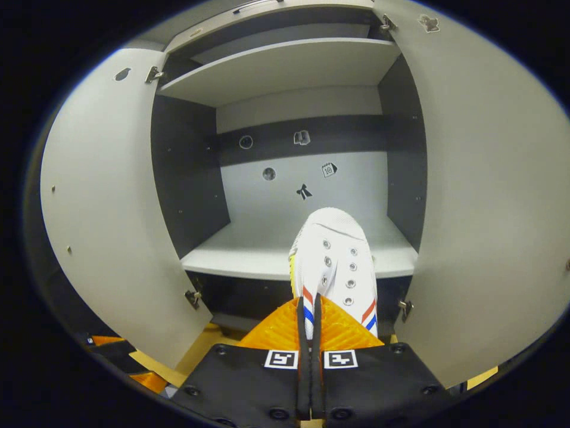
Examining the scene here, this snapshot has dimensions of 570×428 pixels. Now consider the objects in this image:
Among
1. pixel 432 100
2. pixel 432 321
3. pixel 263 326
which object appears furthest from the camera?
pixel 432 321

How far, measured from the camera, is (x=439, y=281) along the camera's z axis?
17.1cm

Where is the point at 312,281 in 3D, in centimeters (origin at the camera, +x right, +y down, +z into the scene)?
(2.0, 5.9, 13.6)

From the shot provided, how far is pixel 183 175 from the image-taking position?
40.8 cm

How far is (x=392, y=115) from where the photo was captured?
1.080 feet

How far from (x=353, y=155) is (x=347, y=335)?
49.0cm

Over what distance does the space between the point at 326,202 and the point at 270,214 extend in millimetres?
178

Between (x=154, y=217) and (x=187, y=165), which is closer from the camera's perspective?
(x=154, y=217)

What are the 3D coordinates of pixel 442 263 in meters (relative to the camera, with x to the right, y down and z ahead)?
(0.197, 0.072, 0.171)

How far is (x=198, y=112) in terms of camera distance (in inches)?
17.09

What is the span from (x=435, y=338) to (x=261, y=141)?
2.094 ft

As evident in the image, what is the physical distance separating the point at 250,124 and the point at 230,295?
578mm

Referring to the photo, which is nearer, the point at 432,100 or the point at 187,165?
the point at 432,100

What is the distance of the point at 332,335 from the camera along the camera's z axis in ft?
0.273

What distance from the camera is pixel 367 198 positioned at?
502 mm

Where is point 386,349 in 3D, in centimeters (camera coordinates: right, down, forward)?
(4.4, 7.1, 5.5)

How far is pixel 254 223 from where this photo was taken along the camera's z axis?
587mm

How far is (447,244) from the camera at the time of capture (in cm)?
16.3

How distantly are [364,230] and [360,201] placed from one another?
0.128m

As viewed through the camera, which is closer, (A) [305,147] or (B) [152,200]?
(B) [152,200]

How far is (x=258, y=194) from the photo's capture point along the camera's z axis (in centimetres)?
57.4

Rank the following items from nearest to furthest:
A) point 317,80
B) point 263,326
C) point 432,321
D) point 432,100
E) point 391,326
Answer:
point 263,326, point 432,100, point 432,321, point 391,326, point 317,80

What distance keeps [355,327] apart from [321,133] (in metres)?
0.505
